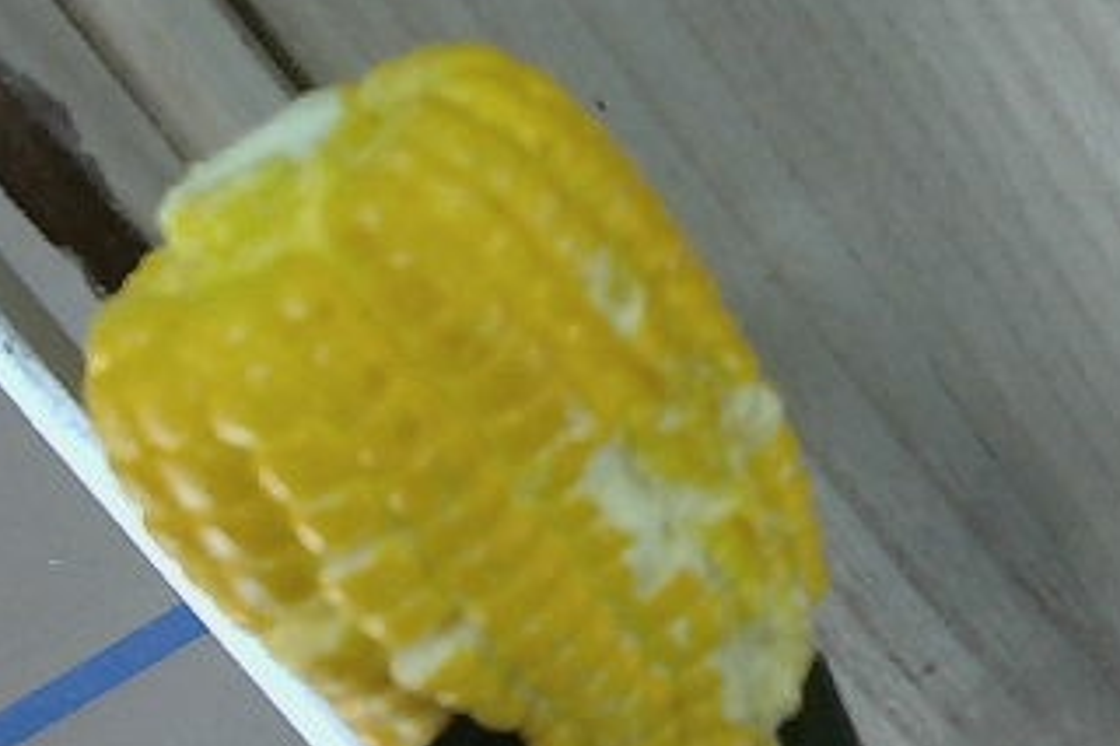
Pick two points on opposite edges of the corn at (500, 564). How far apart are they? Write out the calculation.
True span ≈ 4.6 cm
Edges: (337, 702), (750, 355)
Apparent span = √((750 - 337)² + (702 - 355)²) = 539 px
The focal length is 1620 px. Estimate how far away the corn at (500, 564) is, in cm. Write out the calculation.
Distance from the camera = focal length · true span / apparent span = 1620 · 4.6 / 539 = 13.8 cm
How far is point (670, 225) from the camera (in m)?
0.145
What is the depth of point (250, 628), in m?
0.136
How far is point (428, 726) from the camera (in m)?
0.135
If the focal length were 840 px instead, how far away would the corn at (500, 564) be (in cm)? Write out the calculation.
Distance from the camera = focal length · true span / apparent span = 840 · 4.6 / 539 = 7.2 cm
